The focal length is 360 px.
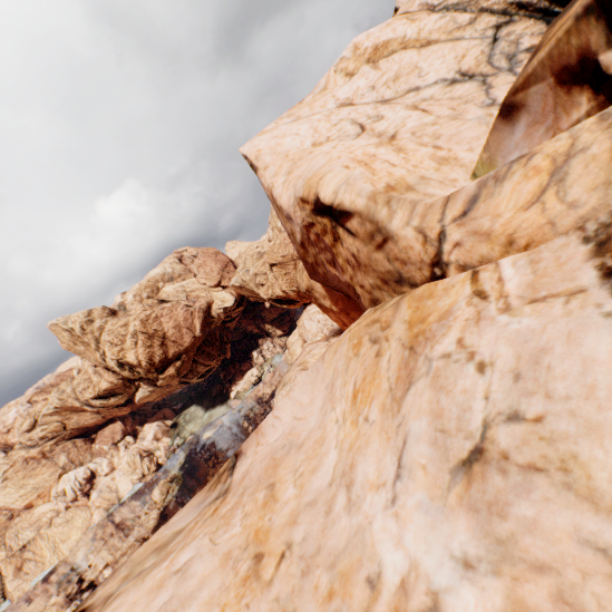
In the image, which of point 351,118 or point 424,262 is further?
point 351,118

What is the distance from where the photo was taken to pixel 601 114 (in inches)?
247

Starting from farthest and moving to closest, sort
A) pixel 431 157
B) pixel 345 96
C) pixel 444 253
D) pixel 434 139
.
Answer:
pixel 345 96 > pixel 434 139 > pixel 431 157 > pixel 444 253

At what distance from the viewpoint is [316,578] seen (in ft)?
17.3

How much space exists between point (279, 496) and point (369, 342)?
3810 millimetres

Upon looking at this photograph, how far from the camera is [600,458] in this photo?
3.53 metres

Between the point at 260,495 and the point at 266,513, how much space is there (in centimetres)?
58

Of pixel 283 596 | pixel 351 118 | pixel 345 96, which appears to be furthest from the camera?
pixel 345 96

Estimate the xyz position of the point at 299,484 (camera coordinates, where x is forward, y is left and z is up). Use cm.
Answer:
(711, 14, -361)

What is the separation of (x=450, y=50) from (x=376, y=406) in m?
15.7

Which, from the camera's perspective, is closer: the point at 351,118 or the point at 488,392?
the point at 488,392

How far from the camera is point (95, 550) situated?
71552 mm

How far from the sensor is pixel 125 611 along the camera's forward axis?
6.69 m

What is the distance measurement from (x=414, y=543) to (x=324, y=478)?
2501mm

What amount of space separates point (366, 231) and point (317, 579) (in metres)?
7.25

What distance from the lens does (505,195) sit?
265 inches

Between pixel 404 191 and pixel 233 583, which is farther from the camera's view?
pixel 404 191

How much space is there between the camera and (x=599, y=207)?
5.61m

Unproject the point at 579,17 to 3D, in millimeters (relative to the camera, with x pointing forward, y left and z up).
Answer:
(6235, -4478, 4740)

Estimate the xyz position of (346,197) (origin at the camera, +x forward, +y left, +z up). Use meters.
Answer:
(9.54, -1.04, 2.84)

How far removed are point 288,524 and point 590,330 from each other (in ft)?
18.4

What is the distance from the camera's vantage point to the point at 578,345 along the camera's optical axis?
4251 millimetres

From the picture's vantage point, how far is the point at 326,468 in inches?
275
